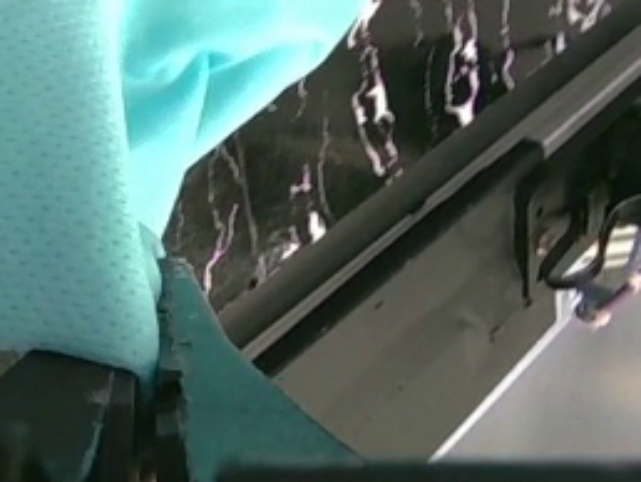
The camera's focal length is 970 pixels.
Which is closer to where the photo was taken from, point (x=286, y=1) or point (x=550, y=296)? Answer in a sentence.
The closer one is point (x=286, y=1).
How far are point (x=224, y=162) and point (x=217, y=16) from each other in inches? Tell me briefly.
Straight line: 2.7 inches.
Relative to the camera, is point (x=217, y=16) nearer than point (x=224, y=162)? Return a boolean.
true
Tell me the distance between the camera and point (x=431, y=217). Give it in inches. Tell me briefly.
Around 18.0 inches.
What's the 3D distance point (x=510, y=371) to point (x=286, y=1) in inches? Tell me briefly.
Just about 12.6 inches.
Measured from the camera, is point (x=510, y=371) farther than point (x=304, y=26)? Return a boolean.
true
